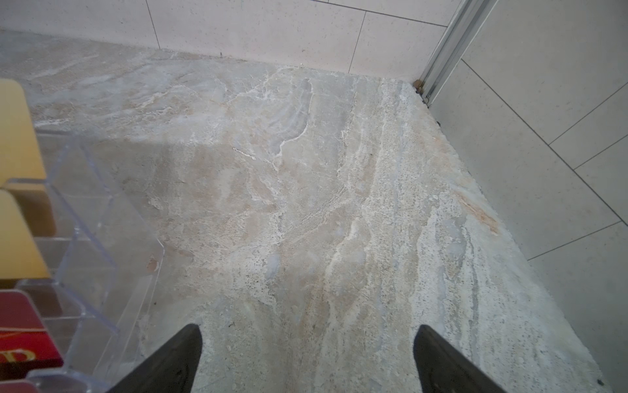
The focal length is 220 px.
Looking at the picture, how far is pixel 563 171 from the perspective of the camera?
0.247m

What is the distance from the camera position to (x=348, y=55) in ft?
1.264

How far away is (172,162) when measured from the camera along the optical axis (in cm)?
21.4

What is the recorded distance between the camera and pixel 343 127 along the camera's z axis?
293mm

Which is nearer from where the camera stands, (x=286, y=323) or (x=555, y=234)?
(x=286, y=323)

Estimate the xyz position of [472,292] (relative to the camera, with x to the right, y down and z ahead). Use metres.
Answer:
(0.150, 0.066, 0.193)

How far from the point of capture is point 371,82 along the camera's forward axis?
37.5cm

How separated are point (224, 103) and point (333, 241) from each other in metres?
0.215

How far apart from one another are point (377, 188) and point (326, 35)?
27.5 centimetres

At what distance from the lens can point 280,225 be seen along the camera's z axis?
19.7 cm

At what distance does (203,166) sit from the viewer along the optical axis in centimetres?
21.8

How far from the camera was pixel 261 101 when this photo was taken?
0.293 m

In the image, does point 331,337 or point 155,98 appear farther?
point 155,98

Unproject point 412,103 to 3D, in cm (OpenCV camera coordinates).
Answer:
(18.1, -16.7, 36.2)

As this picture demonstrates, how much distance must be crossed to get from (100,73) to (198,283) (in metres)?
0.292

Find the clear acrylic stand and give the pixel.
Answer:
(101,221)

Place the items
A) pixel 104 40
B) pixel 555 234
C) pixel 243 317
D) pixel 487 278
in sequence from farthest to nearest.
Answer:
pixel 104 40 → pixel 555 234 → pixel 487 278 → pixel 243 317

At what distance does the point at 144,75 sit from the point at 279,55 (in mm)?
205
